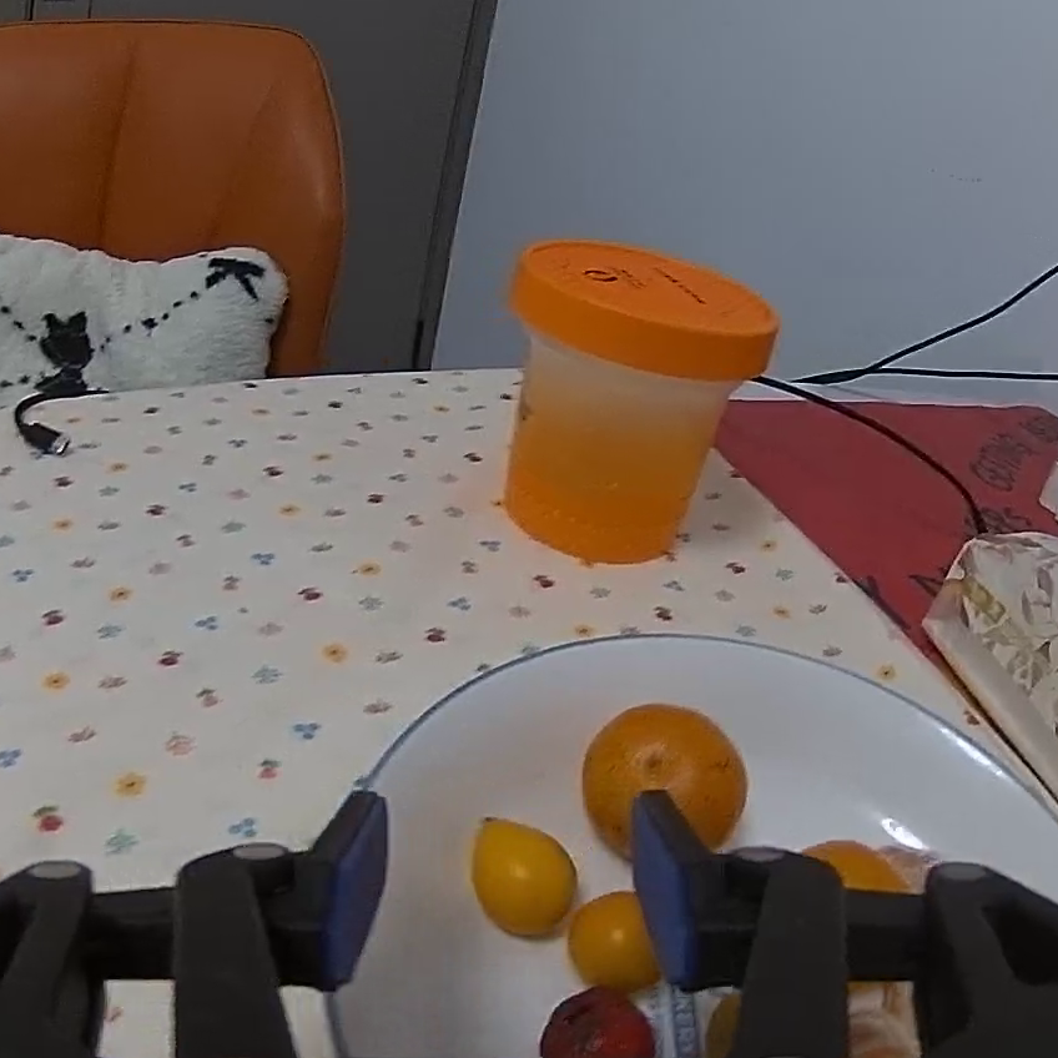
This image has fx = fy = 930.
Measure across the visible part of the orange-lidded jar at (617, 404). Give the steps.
Physical size ≈ 12.5 cm
Endpoints: (576, 555), (659, 254)
Size in the image = √((659 − 576)² + (555 − 254)²) = 312 px
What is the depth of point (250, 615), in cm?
29.8
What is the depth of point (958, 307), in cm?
81.5
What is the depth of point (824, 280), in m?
0.964
